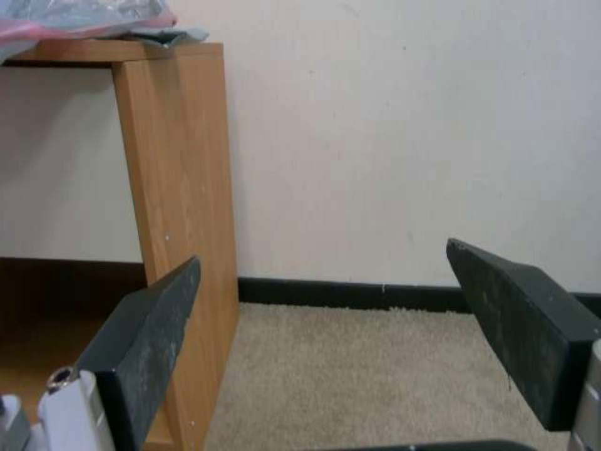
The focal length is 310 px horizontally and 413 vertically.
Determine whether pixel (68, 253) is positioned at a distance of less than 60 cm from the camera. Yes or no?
Yes
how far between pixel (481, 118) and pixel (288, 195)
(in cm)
44.3 cm
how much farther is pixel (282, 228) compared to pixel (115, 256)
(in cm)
39.6 cm
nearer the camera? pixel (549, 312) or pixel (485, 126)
Pixel (549, 312)
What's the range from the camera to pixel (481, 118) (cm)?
66.0 cm
